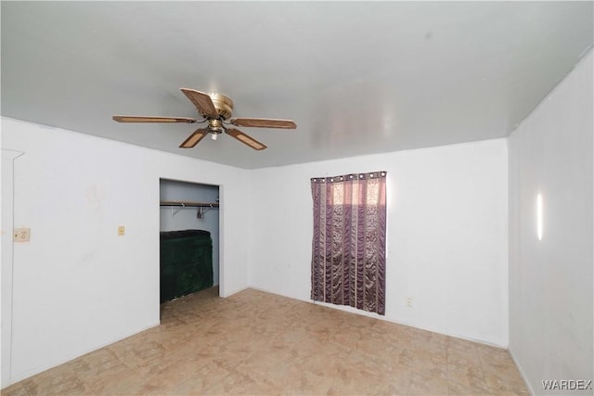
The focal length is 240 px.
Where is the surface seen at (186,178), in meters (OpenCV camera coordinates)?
(-1.59, -0.28, 3.43)

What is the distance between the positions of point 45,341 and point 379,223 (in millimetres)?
3659

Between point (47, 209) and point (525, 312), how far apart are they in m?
4.30

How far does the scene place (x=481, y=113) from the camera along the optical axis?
1869mm

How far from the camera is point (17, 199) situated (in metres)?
2.06

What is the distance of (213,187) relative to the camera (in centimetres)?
517

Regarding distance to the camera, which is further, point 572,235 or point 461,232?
point 461,232

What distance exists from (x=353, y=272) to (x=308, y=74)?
2.77 metres

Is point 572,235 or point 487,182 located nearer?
point 572,235

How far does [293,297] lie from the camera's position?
13.0 ft

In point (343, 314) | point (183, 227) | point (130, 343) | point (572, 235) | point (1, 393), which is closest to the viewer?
point (572, 235)

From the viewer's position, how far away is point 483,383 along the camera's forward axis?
78.9 inches

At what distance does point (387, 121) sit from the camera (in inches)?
79.6

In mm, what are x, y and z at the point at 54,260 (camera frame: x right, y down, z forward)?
(-2285, 585, 2256)

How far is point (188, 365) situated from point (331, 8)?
113 inches

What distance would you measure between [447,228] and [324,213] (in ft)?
5.20

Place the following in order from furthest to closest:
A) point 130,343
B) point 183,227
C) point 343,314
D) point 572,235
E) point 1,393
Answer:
point 183,227 → point 343,314 → point 130,343 → point 1,393 → point 572,235

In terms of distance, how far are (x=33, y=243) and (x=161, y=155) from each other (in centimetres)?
150

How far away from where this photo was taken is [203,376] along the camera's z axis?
210 centimetres

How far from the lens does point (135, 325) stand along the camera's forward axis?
2848mm

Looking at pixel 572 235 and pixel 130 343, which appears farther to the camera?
pixel 130 343

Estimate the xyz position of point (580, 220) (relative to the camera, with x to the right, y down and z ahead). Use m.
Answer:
(1.45, 0.11, 1.22)

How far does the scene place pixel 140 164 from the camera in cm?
292
